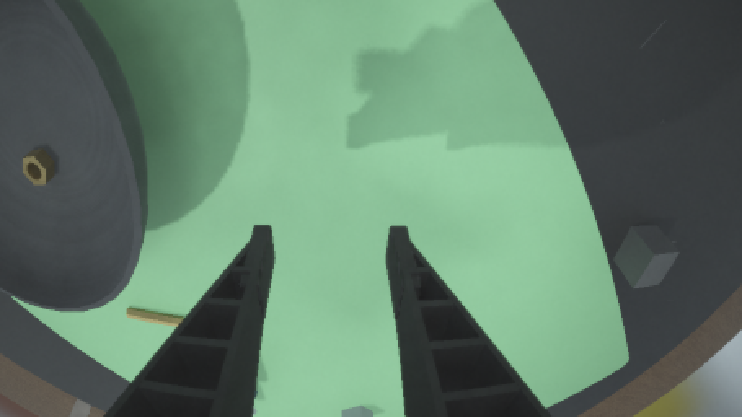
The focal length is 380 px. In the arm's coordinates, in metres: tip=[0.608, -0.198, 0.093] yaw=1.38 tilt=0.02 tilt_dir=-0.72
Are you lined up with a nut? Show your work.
Nut: at (43, 163)
Spot straight below the gripper: (331, 159)
Offset right in the image ≈ -0.141 m
Offset up in the image ≈ 0.004 m
Image right, in the arm's axes = (cos(yaw), sin(yaw)) = (cos(1.38), sin(1.38)) = (0.190, 0.982)
Image up, in the arm's axes = (-sin(yaw), cos(yaw)) = (-0.982, 0.190)
Move = offset right · image right + offset up · image up = -0.141 · (0.190, 0.982) + 0.004 · (-0.982, 0.190) = (-0.031, -0.138) m
New position = tip + move = (0.608, -0.198) + (-0.031, -0.138) = (0.577, -0.336) m
Length of the move = √((-0.031)² + (-0.138)²) = 0.141 m
Lined up (within 0.02 m)? 0.141 ≥ 0.02, so no
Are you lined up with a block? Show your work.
Block: at (646, 256)
Spot straight below the gripper: (331, 159)
Offset right in the image ≈ 0.183 m
Offset up in the image ≈ -0.049 m
Image right, in the arm's axes = (cos(yaw), sin(yaw)) = (cos(1.38), sin(1.38)) = (0.190, 0.982)
Image up, in the arm's axes = (-sin(yaw), cos(yaw)) = (-0.982, 0.190)
Move = offset right · image right + offset up · image up = 0.183 · (0.190, 0.982) + (-0.049) · (-0.982, 0.190) = (0.083, 0.170) m
New position = tip + move = (0.608, -0.198) + (0.083, 0.170) = (0.691, -0.028) m
Length of the move = √(0.083² + 0.170²) = 0.189 m
Lined up (within 0.02 m)? 0.189 ≥ 0.02, so no
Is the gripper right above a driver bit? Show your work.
Driver bit: at (154, 316)
Spot straight below the gripper: (331, 159)
Offset right in the image ≈ -0.114 m
Offset up in the image ≈ -0.113 m
Image right, in the arm's axes = (cos(yaw), sin(yaw)) = (cos(1.38), sin(1.38)) = (0.190, 0.982)
Image up, in the arm's axes = (-sin(yaw), cos(yaw)) = (-0.982, 0.190)
Move = offset right · image right + offset up · image up = -0.114 · (0.190, 0.982) + (-0.113) · (-0.982, 0.190) = (0.089, -0.133) m
New position = tip + move = (0.608, -0.198) + (0.089, -0.133) = (0.697, -0.331) m
Length of the move = √(0.089² + (-0.133)²) = 0.160 m
Lined up (within 0.02 m)? 0.160 ≥ 0.02, so no
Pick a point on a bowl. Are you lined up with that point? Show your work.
Bowl: at (7, 108)
Spot straight below the gripper: (331, 159)
Offset right in the image ≈ -0.164 m
Offset up in the image ≈ 0.032 m
Image right, in the arm's axes = (cos(yaw), sin(yaw)) = (cos(1.38), sin(1.38)) = (0.190, 0.982)
Image up, in the arm's axes = (-sin(yaw), cos(yaw)) = (-0.982, 0.190)
Move = offset right · image right + offset up · image up = -0.164 · (0.190, 0.982) + 0.032 · (-0.982, 0.190) = (-0.063, -0.155) m
New position = tip + move = (0.608, -0.198) + (-0.063, -0.155) = (0.545, -0.353) m
Length of the move = √((-0.063)² + (-0.155)²) = 0.167 m
Lined up (within 0.02 m)? 0.167 ≥ 0.02, so no
